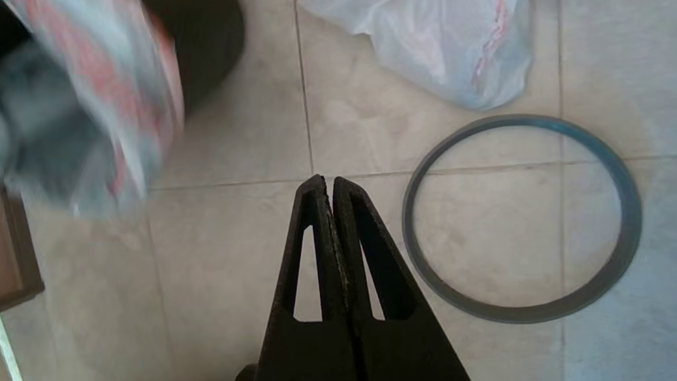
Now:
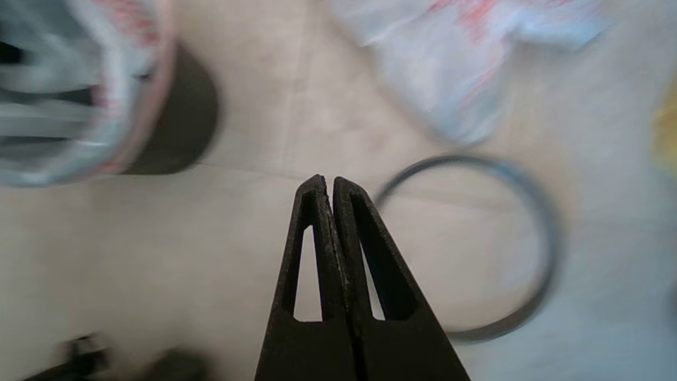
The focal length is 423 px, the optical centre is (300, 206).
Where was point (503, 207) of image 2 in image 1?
[558, 165]
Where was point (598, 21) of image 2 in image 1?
out of view
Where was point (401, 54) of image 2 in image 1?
[396, 29]
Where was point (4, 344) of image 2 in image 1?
[116, 373]
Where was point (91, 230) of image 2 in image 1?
[154, 266]
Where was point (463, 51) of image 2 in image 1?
[466, 7]
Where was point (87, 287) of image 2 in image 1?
[165, 316]
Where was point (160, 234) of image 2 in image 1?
[212, 259]
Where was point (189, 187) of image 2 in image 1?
[226, 211]
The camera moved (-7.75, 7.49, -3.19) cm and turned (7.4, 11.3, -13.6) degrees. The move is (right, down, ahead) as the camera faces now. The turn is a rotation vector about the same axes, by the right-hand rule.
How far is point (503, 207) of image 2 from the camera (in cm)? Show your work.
In image 1: (558, 165)
Lens distortion: small
Corrected for the turn = (558, 165) rotated by (-7.4, -11.3, 13.6) degrees = (452, 268)
Disparity in y = 268 − 207 = 61 px
Pixels from centre = 268 − 206 = 62 px
Depth = (focal length × move down − pixels from centre × move ahead) / disparity = (423 × 7.49 − 62 × (-3.19)) / 61 = (3168.27 − (-197.78)) / 61 = 3366.05 / 61 = 55.2 cm
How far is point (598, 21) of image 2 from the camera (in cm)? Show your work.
In image 1: out of view, so can't triangulate
Depth ≈ 47.2 cm
